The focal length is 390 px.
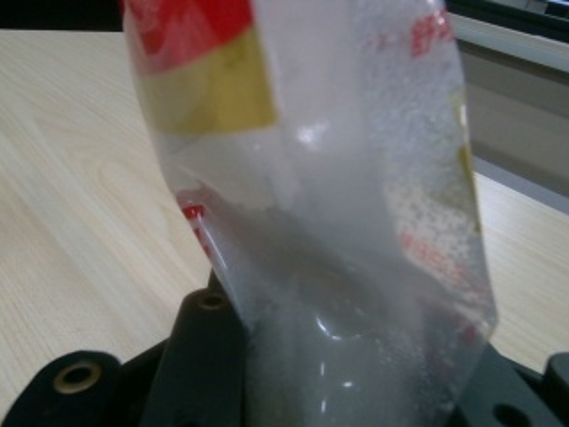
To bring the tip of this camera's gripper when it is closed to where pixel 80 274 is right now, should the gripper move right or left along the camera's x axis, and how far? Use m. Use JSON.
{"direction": "left", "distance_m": 0.105}

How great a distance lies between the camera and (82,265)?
0.195 m

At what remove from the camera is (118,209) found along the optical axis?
0.241 metres

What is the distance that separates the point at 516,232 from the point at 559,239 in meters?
0.043

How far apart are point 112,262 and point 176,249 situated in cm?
3.6

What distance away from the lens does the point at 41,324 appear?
162 millimetres

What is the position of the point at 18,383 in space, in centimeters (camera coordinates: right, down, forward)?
(-10.1, 6.5, 14.0)

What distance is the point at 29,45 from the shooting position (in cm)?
45.5

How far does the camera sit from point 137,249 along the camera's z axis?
21.5 cm

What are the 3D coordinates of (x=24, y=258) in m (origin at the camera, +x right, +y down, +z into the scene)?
(-0.134, 0.023, 0.189)

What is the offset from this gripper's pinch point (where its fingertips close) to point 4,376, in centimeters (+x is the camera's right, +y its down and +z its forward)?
(-10.9, 5.6, 2.8)

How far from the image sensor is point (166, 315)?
18.3cm

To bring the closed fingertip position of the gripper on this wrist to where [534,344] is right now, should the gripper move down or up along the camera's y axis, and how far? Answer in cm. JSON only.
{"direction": "down", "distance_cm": 6.9}

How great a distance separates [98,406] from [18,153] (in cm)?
28.0

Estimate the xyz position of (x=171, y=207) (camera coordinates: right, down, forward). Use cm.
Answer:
(-7.6, -0.4, 25.6)

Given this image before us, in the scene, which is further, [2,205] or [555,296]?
[555,296]

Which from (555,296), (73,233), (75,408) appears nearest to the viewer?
(75,408)

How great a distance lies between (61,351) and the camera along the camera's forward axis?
6.10 inches

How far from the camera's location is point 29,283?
17.7 cm

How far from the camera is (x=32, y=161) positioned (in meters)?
0.262

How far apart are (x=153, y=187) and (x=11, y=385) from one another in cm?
15.6

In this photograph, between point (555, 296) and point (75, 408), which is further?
point (555, 296)

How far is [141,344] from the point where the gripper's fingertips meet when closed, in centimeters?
9.9

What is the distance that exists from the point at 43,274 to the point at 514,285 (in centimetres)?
29.4

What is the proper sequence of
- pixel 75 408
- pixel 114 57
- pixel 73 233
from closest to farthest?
pixel 75 408, pixel 73 233, pixel 114 57

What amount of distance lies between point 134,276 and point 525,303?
9.66 inches

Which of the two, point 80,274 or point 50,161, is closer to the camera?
point 80,274
